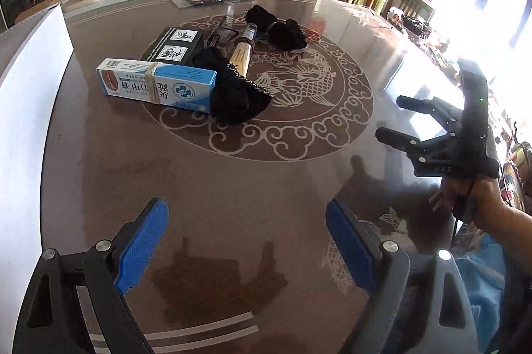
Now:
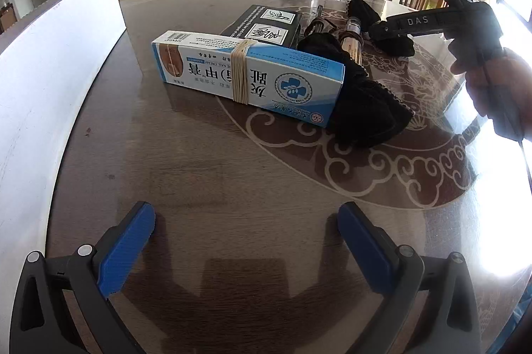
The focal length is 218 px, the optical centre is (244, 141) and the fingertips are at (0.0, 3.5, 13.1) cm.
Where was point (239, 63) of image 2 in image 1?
[150, 80]
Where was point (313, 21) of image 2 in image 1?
[212, 34]
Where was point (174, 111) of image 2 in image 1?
[115, 114]
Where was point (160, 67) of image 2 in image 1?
[103, 84]
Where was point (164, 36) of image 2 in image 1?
[104, 63]
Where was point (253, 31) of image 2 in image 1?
[162, 53]
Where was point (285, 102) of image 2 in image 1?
[181, 100]
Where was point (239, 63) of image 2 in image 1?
[150, 79]
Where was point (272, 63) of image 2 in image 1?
[168, 78]
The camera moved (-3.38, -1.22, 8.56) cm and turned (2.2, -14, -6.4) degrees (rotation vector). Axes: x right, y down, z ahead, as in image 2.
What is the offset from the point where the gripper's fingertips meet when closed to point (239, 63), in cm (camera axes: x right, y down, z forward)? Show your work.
Same point in image 1: (150, 80)
Lens distortion: too large to triangulate
Estimated depth ≈ 13.2 cm
Right of the camera ≈ -0.3 cm
Down from the camera ≈ -5.0 cm
From the fingertips = (right, down, depth) - fingertips = (-0.3, -5.0, 13.2) - (0.0, 3.5, 13.1) = (-0.3, -8.5, 0.1) cm
Would the fingertips close on that exact spot? no
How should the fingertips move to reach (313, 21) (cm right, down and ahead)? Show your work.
Same point in image 1: (212, 34)
Lens distortion: too large to triangulate
Estimated depth ≈ 20.2 cm
Right of the camera ≈ 7.4 cm
Down from the camera ≈ -13.0 cm
From the fingertips = (right, down, depth) - fingertips = (7.4, -13.0, 20.2) - (0.0, 3.5, 13.1) = (7.4, -16.5, 7.1) cm
Would the fingertips close on that exact spot? no
